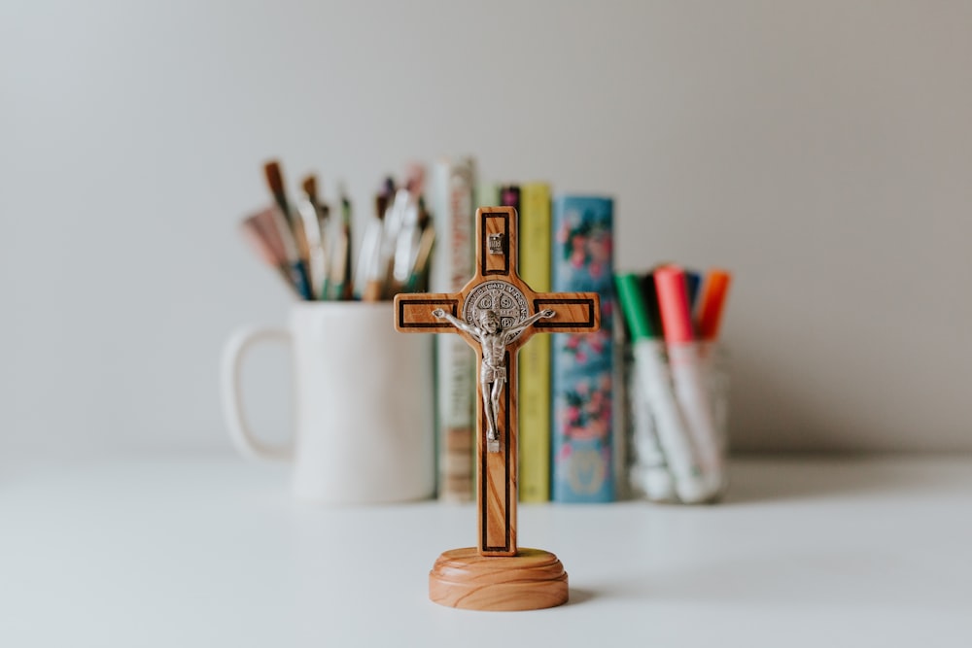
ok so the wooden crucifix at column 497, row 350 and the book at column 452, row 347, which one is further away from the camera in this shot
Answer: The book is deeper.
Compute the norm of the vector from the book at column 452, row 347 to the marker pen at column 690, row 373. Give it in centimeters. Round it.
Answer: Looks like 13 centimeters.
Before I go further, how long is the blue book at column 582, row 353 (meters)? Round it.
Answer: Best guess, 0.16 meters.
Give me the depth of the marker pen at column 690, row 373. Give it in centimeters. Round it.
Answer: Roughly 86 centimeters from the viewpoint.
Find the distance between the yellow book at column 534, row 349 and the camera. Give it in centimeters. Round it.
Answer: Depth: 87 centimeters.
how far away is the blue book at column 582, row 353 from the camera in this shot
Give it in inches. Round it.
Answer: I'd estimate 34 inches.
